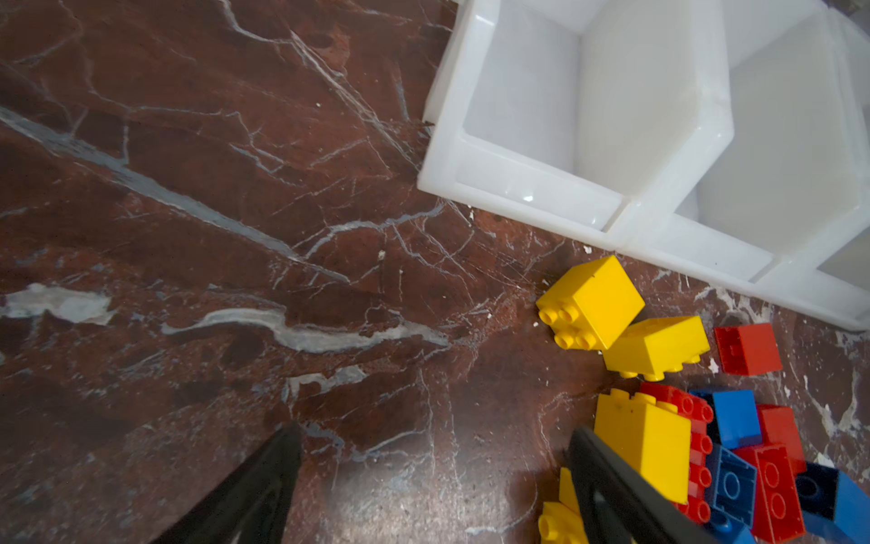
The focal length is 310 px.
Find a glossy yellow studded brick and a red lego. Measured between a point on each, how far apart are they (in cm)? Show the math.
Glossy yellow studded brick: pixel (641, 427), depth ~ 15.7 cm
Red lego: pixel (747, 344), depth ~ 21.5 cm
Offset across the image ~ 11.7 cm
Depth offset = 21.5 - 15.7 = 5.8 cm
Total distance = sqrt(offset across the image**2 + depth offset**2) = sqrt(11.7**2 + 5.8**2) = 13.1 cm
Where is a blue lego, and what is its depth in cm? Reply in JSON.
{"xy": [729, 495], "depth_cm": 18.3}
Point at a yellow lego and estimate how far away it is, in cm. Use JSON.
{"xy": [590, 304], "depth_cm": 15.9}
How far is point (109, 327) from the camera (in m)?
0.123
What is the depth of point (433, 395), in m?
0.157
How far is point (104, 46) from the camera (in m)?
0.141
